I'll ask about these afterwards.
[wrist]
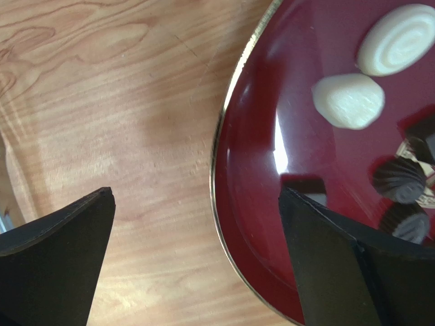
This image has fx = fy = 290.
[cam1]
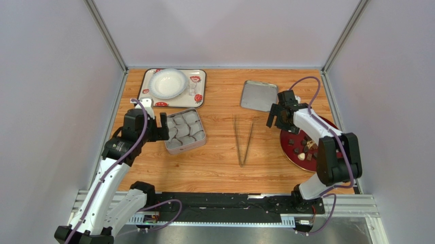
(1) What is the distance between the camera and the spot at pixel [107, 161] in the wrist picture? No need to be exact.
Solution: about 19 cm
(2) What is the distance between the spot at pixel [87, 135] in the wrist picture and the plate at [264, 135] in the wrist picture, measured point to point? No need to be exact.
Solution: about 11 cm
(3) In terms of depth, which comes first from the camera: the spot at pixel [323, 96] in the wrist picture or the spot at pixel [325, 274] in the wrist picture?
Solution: the spot at pixel [325, 274] in the wrist picture
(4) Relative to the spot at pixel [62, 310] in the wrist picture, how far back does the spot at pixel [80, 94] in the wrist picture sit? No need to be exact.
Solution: about 8 cm
